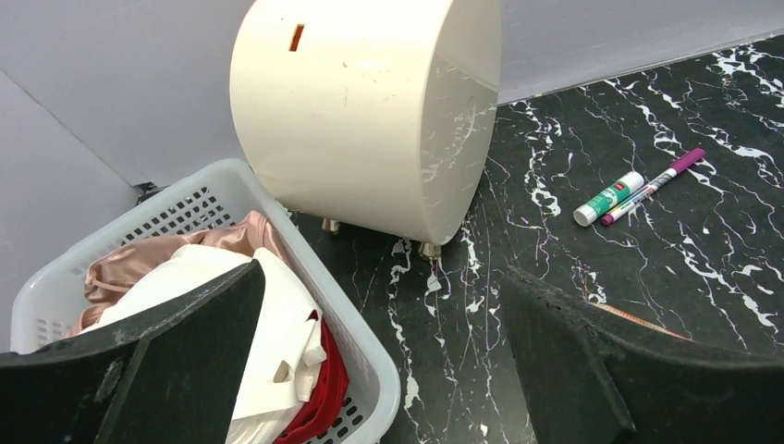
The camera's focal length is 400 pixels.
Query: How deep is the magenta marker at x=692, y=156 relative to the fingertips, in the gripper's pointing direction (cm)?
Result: 24.9
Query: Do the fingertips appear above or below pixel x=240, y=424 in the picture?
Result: above
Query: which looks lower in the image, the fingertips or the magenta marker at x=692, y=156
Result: the fingertips
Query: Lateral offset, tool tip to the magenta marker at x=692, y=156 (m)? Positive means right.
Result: 0.330
